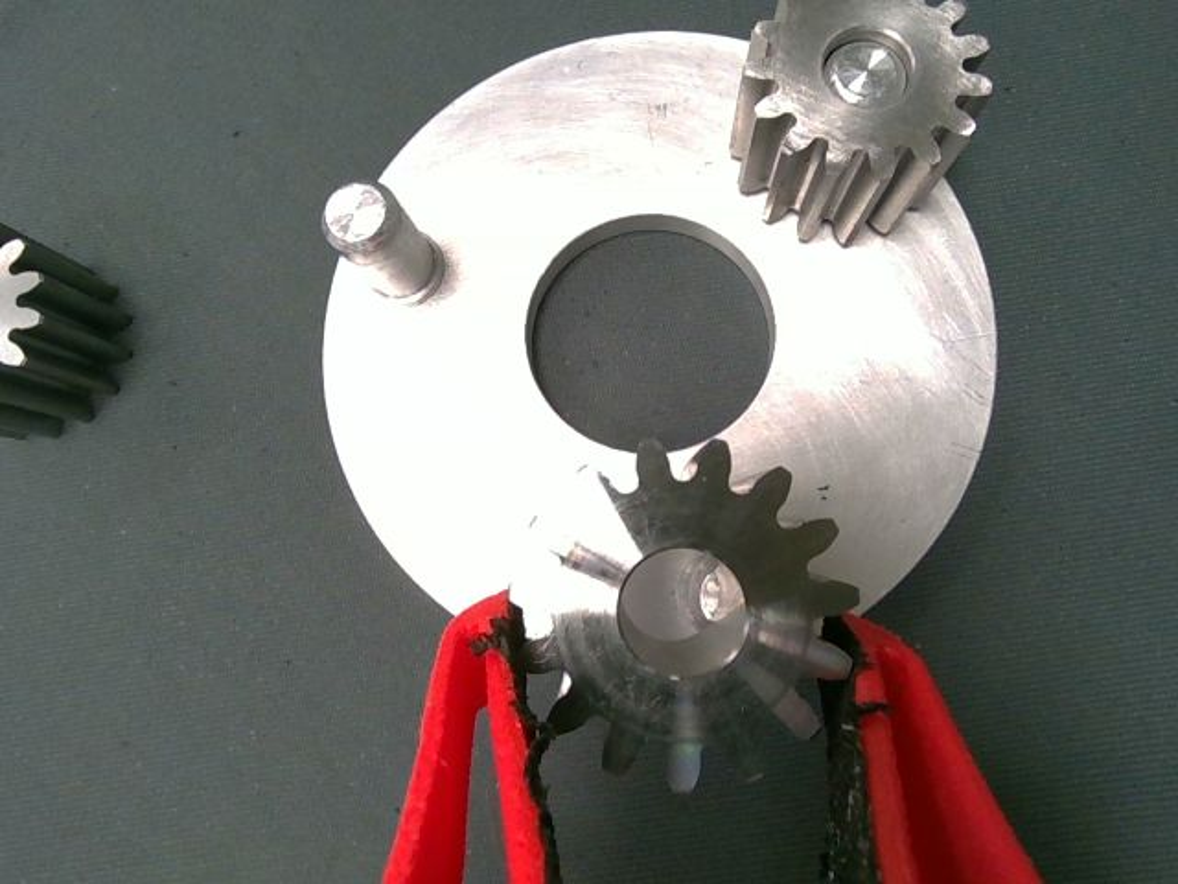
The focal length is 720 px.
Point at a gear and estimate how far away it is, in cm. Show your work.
Pixel: (866, 96)
Edge pixels: (735, 122), (974, 122)
Size in the image = 974 - 735 = 239 px
Real size ~ 4.1 cm
Depth = focal length * real size / size in the image = 720 * 4.1 / 239 = 12.4 cm
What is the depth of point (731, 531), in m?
0.082
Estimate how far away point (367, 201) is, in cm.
12.2
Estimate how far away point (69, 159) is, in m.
0.166
